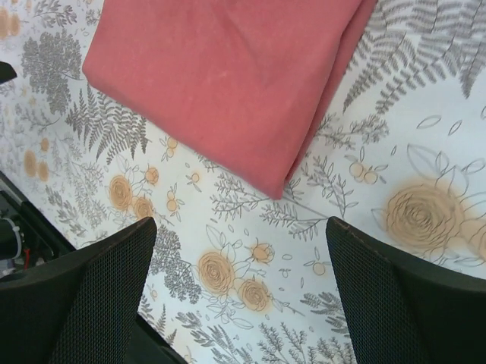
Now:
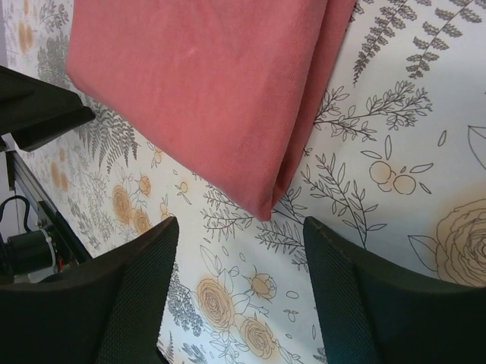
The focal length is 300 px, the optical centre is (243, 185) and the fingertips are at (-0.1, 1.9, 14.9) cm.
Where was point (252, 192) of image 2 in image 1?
[272, 180]
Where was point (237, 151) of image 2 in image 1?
[263, 150]
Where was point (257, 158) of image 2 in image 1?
[278, 155]
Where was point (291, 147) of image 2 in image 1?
[300, 150]
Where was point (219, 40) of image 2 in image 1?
[250, 70]
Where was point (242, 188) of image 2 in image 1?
[264, 177]
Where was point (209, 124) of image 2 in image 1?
[238, 129]
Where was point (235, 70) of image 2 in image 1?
[264, 94]
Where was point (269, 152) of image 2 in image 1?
[288, 152]
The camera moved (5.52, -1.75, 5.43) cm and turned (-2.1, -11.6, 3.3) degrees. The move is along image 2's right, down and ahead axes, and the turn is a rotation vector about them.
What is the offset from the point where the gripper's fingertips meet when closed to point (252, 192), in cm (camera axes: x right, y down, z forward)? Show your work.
Same point in image 1: (272, 180)
Lens distortion: small
Corrected for the turn = (272, 180) rotated by (2.1, 11.6, -3.3) degrees = (335, 165)
Shift in x = 335 - 252 = 83 px
Pixels from centre = 335 - 243 = 92 px
Depth = (focal length × move right - pixels from centre × move ahead) / shift = (300 × 5.52 - 92 × 5.43) / 83 = (1656 - 499.56) / 83 = 1156.44 / 83 = 13.9 cm
Right of the camera = (x - centre x) × depth / focal length = (252 - 243) × 13.9 / 300 = 0.4 cm
Down from the camera = (y - centre y) × depth / focal length = (192 - 185) × 13.9 / 300 = 0.3 cm
From the fingertips = (right, down, depth) - fingertips = (0.4, 0.3, 13.9) - (-0.1, 1.9, 14.9) = (0.5, -1.6, -1.0) cm
Between the fingers? maybe
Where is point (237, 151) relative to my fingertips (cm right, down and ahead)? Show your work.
Same point in image 1: (263, 150)
Lens distortion: small
Corrected for the turn = (263, 150) rotated by (2.1, 11.6, -3.3) degrees = (323, 134)
Shift in x = 323 - 237 = 86 px
Pixels from centre = 323 - 243 = 80 px
Depth = (focal length × move right - pixels from centre × move ahead) / shift = (300 × 5.52 - 80 × 5.43) / 86 = (1656 - 434.4) / 86 = 1221.6 / 86 = 14.2 cm
Right of the camera = (x - centre x) × depth / focal length = (237 - 243) × 14.2 / 300 = -0.3 cm
Down from the camera = (y - centre y) × depth / focal length = (151 - 185) × 14.2 / 300 = -1.6 cm
From the fingertips = (right, down, depth) - fingertips = (-0.3, -1.6, 14.2) - (-0.1, 1.9, 14.9) = (-0.2, -3.5, -0.7) cm
Between the fingers? no
